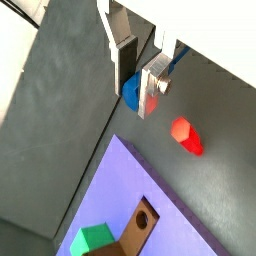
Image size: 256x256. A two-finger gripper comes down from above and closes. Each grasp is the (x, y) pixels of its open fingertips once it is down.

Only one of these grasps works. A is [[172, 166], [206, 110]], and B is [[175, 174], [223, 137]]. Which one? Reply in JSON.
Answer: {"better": "A", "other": "slips"}

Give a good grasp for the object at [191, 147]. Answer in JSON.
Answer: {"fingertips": [[175, 152], [199, 121]]}

